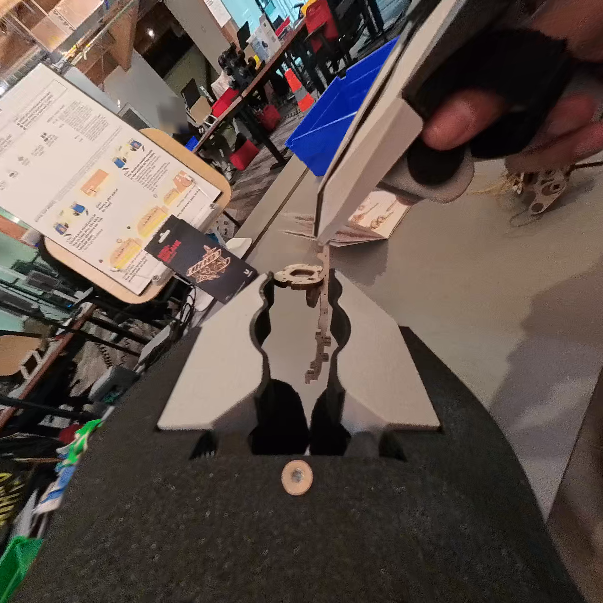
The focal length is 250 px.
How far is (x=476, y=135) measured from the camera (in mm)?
113

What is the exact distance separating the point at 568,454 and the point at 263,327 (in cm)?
20.0

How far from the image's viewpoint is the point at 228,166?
4742 mm

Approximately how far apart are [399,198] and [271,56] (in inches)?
126.55

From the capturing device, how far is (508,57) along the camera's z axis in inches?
3.46

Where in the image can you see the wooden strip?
(323,329)

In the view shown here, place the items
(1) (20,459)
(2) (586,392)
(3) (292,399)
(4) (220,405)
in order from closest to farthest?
1. (4) (220,405)
2. (2) (586,392)
3. (3) (292,399)
4. (1) (20,459)

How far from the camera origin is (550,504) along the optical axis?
14.7 cm

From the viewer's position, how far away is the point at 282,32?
2422 millimetres

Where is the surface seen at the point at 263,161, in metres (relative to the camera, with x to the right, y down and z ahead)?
(-0.569, -2.082, 3.773)

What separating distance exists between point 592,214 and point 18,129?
0.894 meters

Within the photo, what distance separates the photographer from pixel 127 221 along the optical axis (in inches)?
20.61

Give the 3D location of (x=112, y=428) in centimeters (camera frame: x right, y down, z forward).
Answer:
(-4.6, 3.1, 6.2)

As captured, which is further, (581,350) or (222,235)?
(222,235)

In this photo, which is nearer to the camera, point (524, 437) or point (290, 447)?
point (524, 437)

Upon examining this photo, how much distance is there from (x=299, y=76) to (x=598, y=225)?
512.5 cm

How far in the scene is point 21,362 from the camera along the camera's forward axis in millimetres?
1884

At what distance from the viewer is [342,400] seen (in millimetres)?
71
